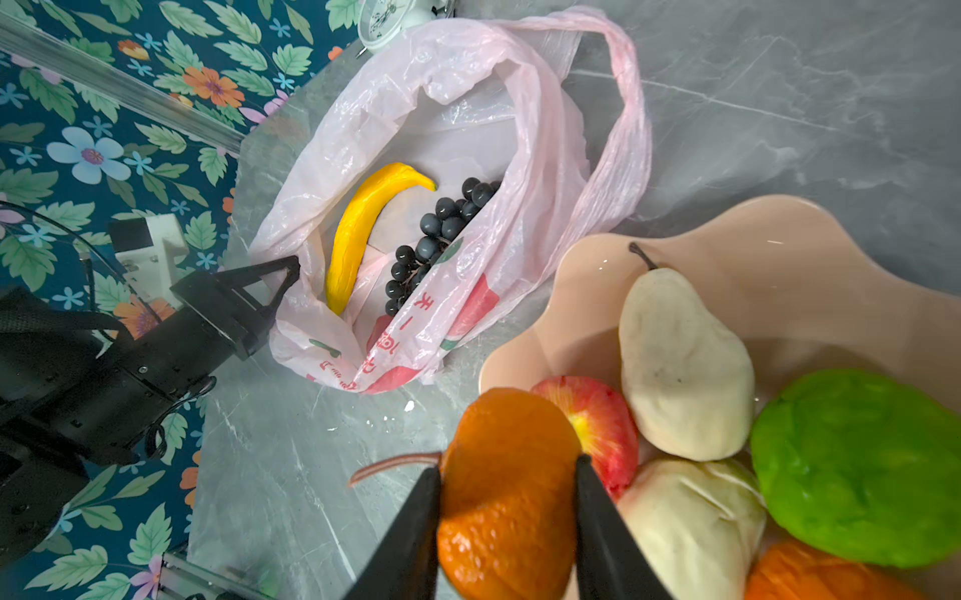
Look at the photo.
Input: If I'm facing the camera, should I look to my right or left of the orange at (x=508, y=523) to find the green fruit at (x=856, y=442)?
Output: left
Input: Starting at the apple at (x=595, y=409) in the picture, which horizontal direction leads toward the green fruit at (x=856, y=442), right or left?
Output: right
